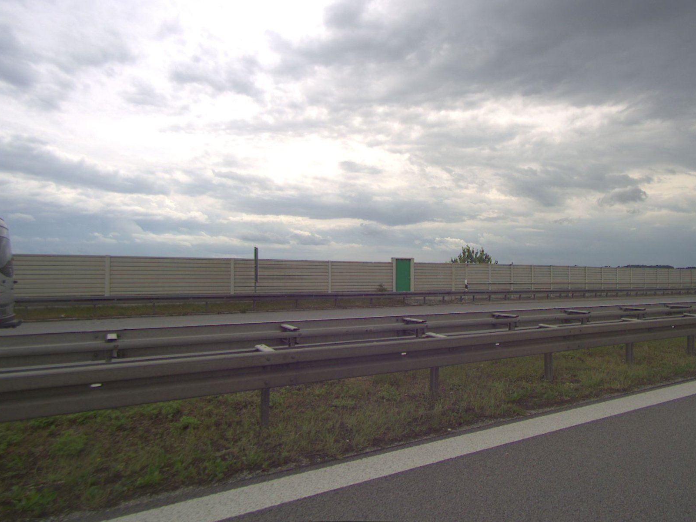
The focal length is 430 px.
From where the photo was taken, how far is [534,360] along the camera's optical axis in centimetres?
639

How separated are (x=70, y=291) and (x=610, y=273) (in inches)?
1419

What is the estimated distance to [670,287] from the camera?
3800cm

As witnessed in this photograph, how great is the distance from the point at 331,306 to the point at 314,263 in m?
3.67

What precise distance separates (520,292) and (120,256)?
25.1 meters

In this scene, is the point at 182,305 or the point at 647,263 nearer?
the point at 182,305

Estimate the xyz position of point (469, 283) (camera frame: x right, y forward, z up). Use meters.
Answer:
(7.43, 26.18, -1.34)

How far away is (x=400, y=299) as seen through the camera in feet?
73.8

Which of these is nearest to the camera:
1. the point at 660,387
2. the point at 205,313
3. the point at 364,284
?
the point at 660,387

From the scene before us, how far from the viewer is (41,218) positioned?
9.05 metres

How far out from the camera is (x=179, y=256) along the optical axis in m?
18.7

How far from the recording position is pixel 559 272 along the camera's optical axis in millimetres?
30387

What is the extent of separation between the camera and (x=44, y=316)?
8.86 meters

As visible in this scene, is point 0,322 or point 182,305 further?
point 182,305

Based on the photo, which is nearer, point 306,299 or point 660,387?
point 660,387

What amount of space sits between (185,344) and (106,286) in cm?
548

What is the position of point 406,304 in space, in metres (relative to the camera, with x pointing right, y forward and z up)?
(2.75, 20.25, -2.00)

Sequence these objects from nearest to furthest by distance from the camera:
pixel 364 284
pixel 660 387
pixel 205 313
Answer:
1. pixel 660 387
2. pixel 205 313
3. pixel 364 284

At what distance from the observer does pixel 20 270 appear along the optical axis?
8.72 meters

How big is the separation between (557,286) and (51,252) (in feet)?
91.3

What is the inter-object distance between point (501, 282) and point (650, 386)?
905 inches

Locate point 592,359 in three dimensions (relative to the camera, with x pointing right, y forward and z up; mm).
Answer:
(3841, 6660, -1489)

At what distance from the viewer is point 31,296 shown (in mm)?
8756
